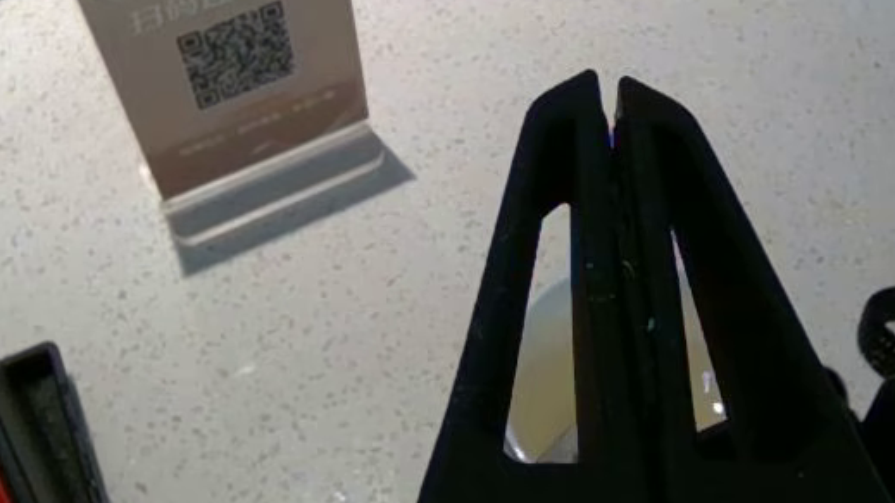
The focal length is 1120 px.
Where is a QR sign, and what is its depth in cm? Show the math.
Position in the image: (238, 54)
Opposite edges: (187, 74), (288, 37)
Size in pixels = √((288 − 187)² + (74 − 37)²) = 108 px
Actual size ≈ 4.3 cm
Distance = focal length × actual size / size in pixels = 1120 × 4.3 / 108 = 44.6 cm
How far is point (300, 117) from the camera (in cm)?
50.5
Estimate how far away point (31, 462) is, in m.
0.381
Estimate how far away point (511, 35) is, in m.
0.579
